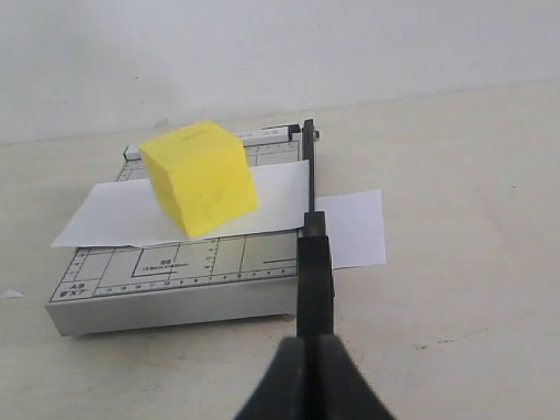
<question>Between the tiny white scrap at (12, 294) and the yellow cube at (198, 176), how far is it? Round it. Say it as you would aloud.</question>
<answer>eight inches</answer>
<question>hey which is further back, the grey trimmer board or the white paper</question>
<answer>the white paper</answer>
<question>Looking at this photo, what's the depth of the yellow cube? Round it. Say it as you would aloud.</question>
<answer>fifteen inches</answer>
